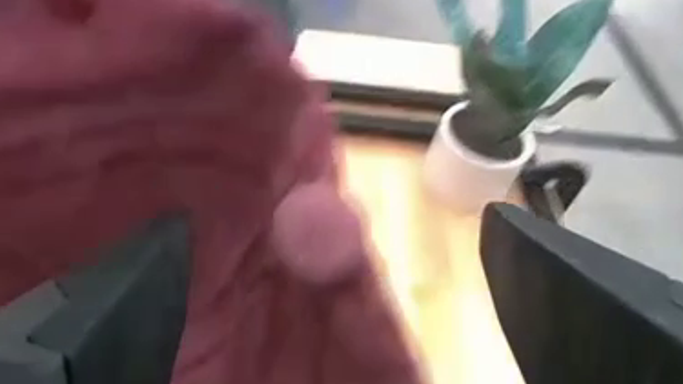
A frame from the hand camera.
### Depth to point (166, 344), please.
95 mm

### Please report the distance between the lens and point (450, 139).
631 mm

### If you measured from the camera, how much farther would point (68, 53) be than point (71, 383)?
33 mm

### What's the distance to point (534, 70) from the camera position?
570 mm

### How far is point (68, 237) from where the picture was taken?
112 mm

### What's the distance from my viewpoint to point (501, 310)?
103 mm

### Could you work out the distance between point (501, 310) and point (166, 344)?
55 mm

